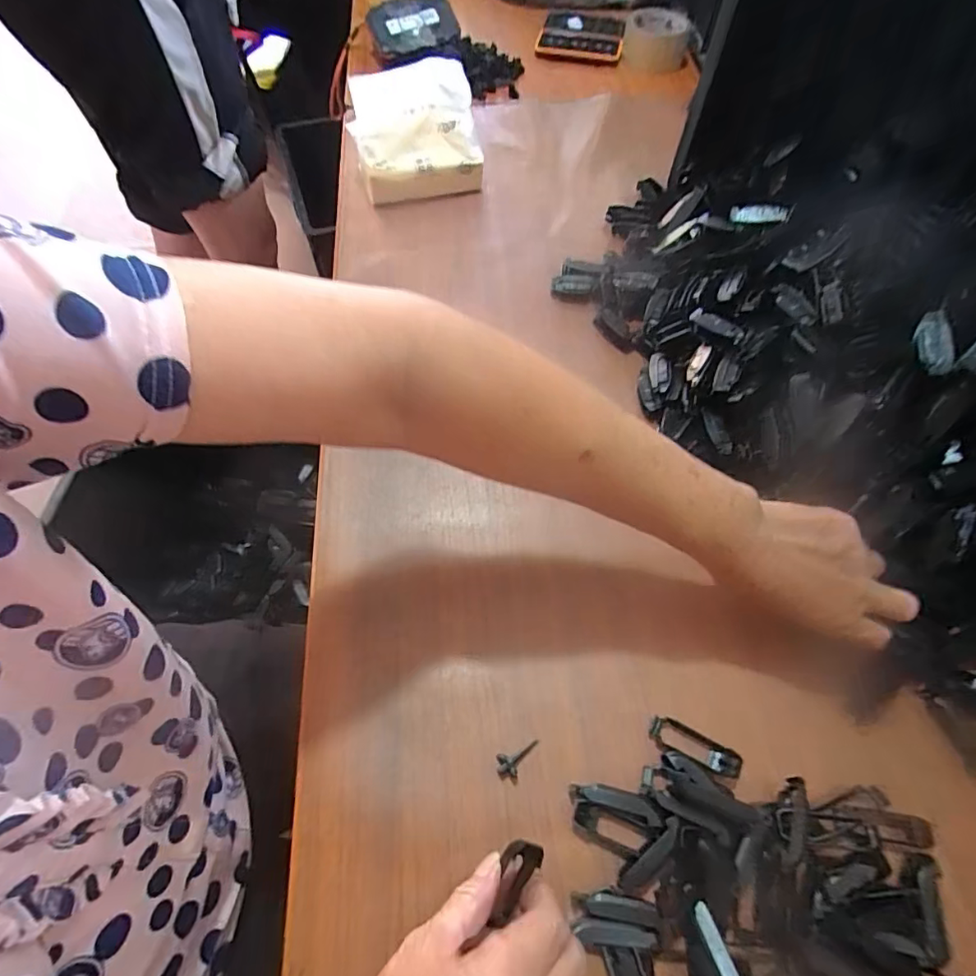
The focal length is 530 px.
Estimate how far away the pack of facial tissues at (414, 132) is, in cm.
61.5
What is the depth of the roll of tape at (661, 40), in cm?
79.6
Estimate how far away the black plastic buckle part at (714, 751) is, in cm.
33.9
